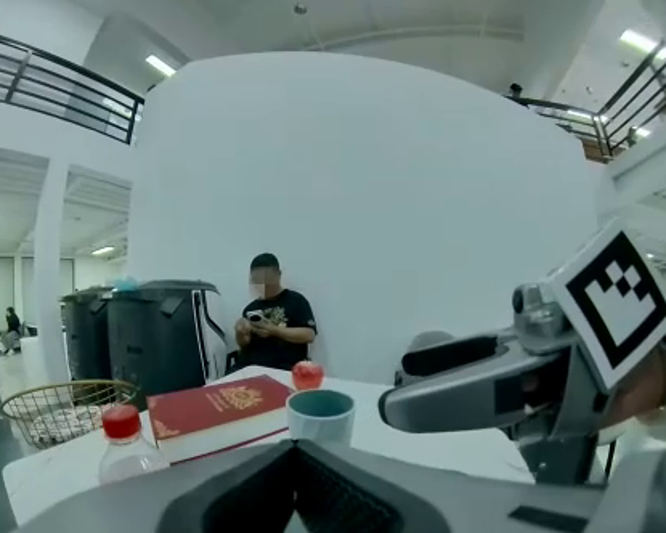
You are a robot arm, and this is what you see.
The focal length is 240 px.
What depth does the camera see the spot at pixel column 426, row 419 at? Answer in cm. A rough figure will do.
11 cm or so.
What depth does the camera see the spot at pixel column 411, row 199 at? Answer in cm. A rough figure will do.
146 cm or so.
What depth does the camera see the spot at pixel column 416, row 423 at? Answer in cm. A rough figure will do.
11 cm or so.
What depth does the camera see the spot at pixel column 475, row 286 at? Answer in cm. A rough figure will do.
131 cm or so.
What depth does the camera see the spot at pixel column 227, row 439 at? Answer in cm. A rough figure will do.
28 cm or so.
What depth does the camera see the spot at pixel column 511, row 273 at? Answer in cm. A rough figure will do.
128 cm or so.
